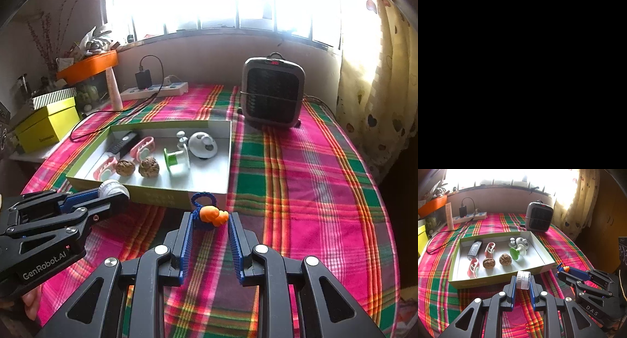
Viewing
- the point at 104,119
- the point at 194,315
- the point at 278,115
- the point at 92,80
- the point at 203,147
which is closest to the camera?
the point at 194,315

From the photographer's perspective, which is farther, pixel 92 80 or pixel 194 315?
pixel 92 80

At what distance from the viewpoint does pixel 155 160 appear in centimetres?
21.8

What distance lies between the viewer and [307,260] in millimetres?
62

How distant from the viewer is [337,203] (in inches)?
6.83

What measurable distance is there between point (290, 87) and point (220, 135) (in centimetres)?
15.3

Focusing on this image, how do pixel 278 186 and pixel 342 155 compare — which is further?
pixel 342 155

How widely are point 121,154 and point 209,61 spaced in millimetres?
484

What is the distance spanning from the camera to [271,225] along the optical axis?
16.5 centimetres

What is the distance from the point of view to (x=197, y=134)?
25.1cm

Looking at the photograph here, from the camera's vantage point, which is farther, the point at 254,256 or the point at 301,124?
the point at 301,124

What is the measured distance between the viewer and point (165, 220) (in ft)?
0.581

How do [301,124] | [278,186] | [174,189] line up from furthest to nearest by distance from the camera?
1. [301,124]
2. [278,186]
3. [174,189]

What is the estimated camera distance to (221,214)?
112mm

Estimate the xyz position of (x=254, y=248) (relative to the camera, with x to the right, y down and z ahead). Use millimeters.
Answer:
(23, 40, 76)

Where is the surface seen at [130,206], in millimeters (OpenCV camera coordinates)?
(-98, 47, 191)

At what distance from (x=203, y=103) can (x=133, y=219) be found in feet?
1.104

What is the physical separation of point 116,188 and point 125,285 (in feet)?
0.290

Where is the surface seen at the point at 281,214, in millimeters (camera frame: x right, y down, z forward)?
(82, 51, 174)

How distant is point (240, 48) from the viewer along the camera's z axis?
1.563ft

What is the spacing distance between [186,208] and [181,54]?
59.5 centimetres

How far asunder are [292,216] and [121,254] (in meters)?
0.194

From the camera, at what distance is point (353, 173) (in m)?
0.208
